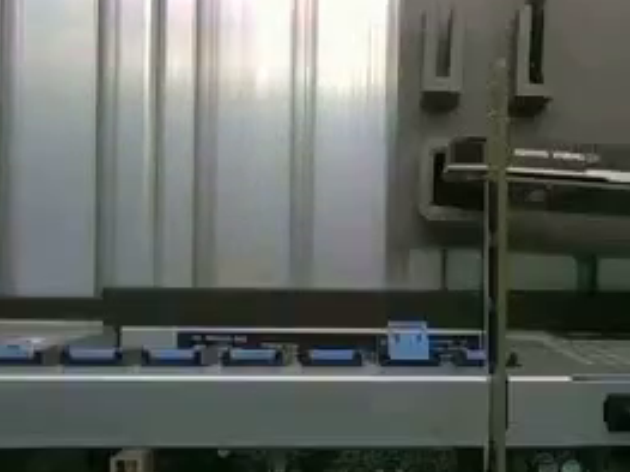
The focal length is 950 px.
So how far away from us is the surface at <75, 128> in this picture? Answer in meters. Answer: 0.399 m.
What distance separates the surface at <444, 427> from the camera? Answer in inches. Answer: 8.6 in.
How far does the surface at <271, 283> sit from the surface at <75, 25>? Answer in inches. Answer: roughly 5.2 in
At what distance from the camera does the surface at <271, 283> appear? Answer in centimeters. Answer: That's 38.8 cm.
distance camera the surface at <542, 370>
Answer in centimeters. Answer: Maybe 23.7 cm.
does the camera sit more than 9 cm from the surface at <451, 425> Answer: yes
